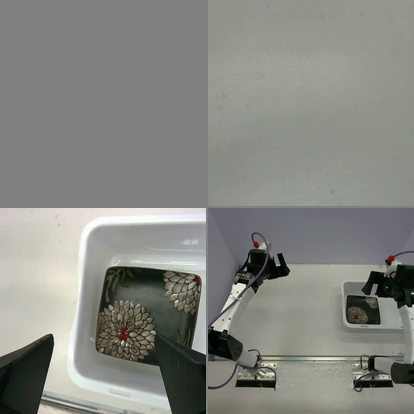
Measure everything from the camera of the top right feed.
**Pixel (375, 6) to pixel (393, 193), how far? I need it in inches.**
10.3

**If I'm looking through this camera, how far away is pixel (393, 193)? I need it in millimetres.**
498

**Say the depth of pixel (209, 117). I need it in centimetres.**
41.3

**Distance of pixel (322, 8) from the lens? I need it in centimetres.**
46.4

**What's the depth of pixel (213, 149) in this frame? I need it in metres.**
0.414

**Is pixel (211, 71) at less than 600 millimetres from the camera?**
yes

